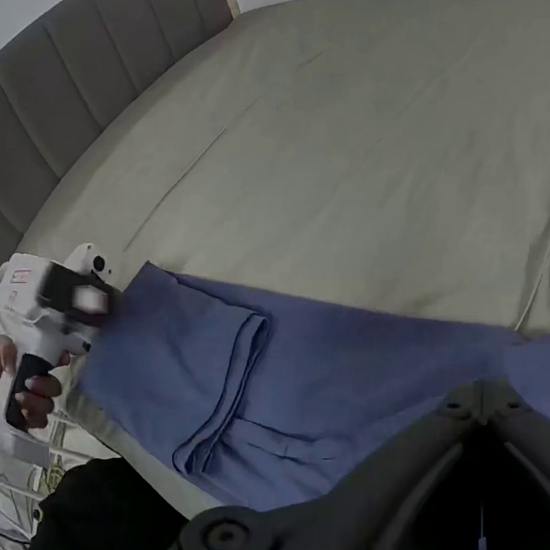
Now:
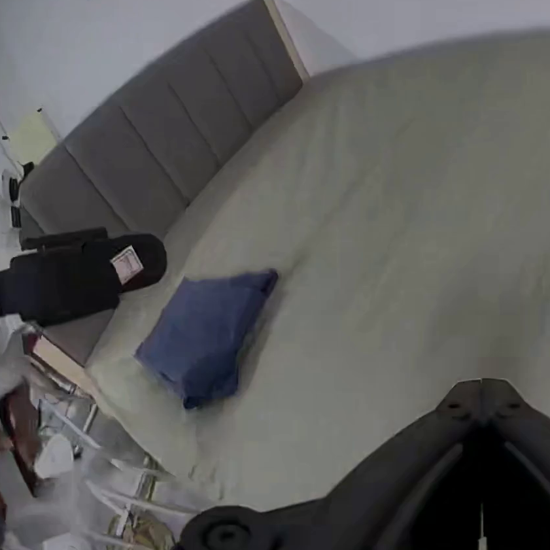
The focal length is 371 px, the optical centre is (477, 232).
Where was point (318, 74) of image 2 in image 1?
[248, 11]
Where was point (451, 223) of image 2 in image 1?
[335, 138]
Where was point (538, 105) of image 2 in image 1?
[452, 40]
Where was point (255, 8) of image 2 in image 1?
out of view
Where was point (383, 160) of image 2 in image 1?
[286, 84]
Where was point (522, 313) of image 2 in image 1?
[388, 224]
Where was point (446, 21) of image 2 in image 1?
out of view
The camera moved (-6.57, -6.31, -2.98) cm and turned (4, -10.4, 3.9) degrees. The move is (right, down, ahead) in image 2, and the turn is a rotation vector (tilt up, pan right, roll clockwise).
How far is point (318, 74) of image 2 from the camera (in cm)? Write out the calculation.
In image 1: (248, 11)
Lens distortion: too large to triangulate
Depth by eye ~ 119.0 cm
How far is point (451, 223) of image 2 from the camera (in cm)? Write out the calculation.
In image 1: (335, 138)
Lens distortion: too large to triangulate
Depth by eye ~ 48.8 cm
